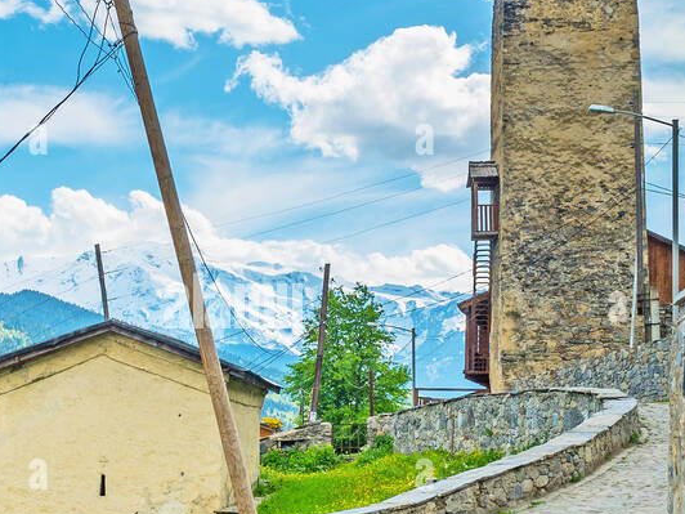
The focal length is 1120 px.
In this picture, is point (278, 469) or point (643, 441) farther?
point (278, 469)

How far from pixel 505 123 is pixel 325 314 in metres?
12.6

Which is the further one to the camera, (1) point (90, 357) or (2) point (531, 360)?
(2) point (531, 360)

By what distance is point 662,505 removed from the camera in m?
14.3

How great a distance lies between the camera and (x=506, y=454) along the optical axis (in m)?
23.5

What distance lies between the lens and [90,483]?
57.9 ft

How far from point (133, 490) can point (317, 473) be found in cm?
1247

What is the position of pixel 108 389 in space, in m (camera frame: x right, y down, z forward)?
(-3.81, 2.15, 17.85)

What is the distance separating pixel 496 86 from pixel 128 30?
2941 cm

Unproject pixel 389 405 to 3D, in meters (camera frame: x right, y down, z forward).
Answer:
(2.11, 6.76, 50.88)

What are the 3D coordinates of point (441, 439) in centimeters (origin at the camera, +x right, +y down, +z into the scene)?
(249, 466, 2847)

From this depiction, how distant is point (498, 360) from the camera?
3880cm

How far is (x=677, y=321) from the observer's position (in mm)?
7367

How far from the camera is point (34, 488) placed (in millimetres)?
17511

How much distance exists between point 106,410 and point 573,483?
7399 millimetres

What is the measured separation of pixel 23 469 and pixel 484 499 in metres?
7.48

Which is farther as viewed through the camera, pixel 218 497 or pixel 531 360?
pixel 531 360

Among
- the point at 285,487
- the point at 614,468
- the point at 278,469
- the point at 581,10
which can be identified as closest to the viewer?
the point at 614,468

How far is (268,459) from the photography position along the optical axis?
36.7 meters

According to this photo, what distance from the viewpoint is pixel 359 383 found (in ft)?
168

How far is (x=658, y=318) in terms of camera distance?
34.0 m

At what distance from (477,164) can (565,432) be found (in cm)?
2101

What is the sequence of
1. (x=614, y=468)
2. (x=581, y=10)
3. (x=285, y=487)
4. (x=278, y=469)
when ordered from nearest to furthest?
(x=614, y=468) < (x=285, y=487) < (x=278, y=469) < (x=581, y=10)
